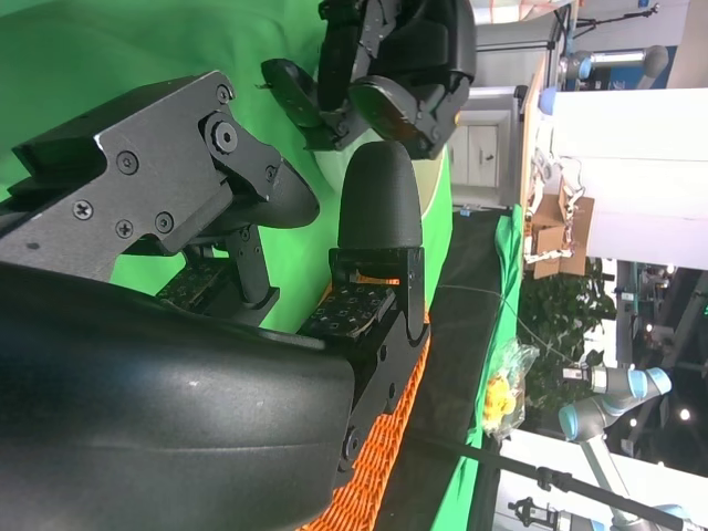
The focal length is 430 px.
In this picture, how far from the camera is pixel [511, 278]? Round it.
I'd say 125 cm.
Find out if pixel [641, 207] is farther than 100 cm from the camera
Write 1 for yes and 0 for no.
1
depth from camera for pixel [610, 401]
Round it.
It's roughly 119 cm from the lens.
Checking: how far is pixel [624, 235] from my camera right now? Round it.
That's 247 cm.
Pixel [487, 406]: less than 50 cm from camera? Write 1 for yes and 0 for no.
0
